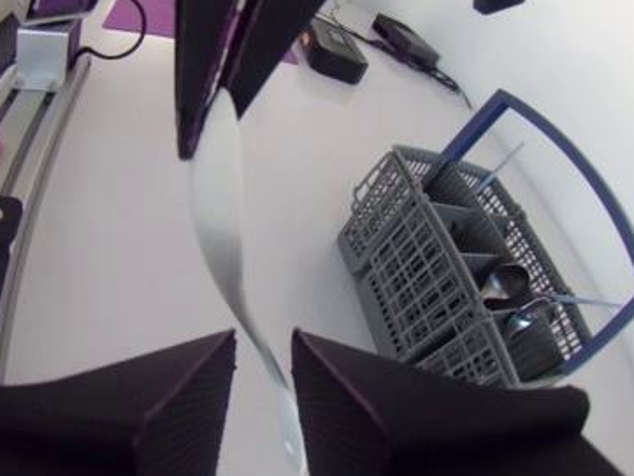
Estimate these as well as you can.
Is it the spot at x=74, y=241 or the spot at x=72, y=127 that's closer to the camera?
the spot at x=74, y=241

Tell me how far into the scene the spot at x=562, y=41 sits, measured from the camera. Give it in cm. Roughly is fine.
approximately 73 centimeters

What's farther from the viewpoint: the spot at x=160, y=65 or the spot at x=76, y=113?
the spot at x=160, y=65

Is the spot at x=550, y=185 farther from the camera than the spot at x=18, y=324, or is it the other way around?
the spot at x=550, y=185

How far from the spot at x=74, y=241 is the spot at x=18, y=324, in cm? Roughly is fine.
approximately 8 centimeters

